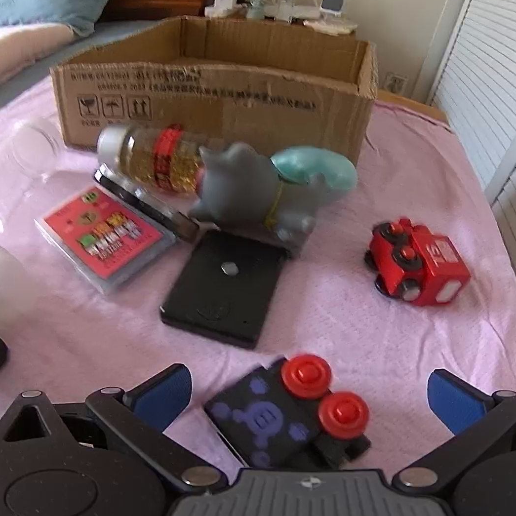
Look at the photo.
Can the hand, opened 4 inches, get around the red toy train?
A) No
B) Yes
B)
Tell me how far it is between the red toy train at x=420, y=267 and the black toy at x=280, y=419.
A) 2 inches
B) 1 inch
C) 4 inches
C)
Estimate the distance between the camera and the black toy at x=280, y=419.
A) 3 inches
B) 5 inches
B)
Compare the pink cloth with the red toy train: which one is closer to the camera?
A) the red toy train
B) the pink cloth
B)
